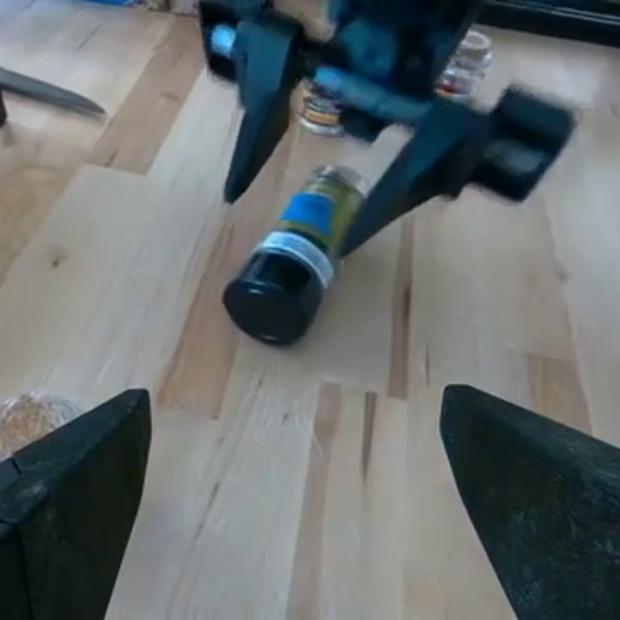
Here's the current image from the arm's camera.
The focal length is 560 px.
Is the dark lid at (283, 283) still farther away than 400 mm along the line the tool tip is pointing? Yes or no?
no
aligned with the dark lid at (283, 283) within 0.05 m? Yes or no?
yes
